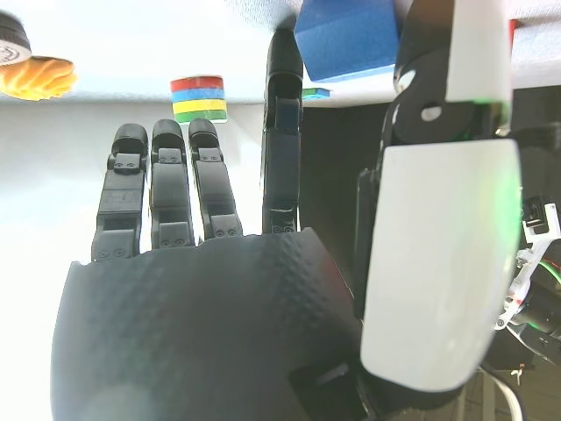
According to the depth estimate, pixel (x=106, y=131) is 0.340 meters from the camera.
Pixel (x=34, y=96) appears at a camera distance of 0.155 meters.
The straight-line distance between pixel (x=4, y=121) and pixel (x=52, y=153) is 0.051 meters.
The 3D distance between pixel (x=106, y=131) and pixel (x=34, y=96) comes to 0.204 meters.
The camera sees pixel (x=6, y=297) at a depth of 0.281 meters.
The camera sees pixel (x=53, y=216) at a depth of 0.302 meters.
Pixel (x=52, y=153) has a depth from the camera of 0.301 meters.
